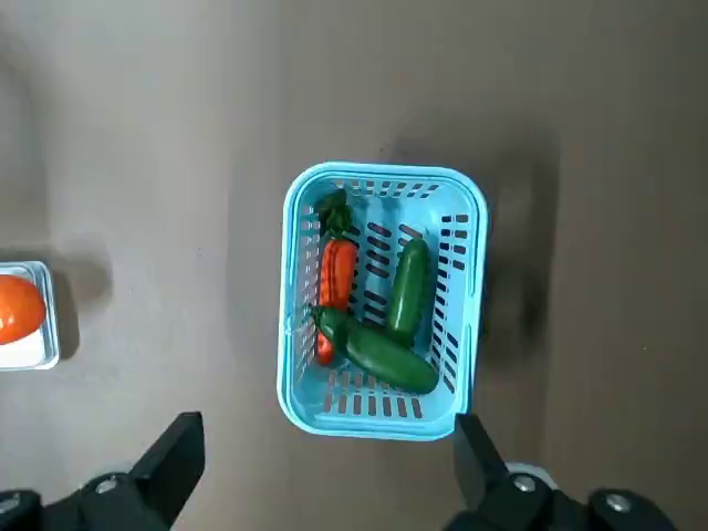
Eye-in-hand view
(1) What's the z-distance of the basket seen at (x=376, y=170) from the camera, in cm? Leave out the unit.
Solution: 41.1
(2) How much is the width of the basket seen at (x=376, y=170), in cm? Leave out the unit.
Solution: 20.0
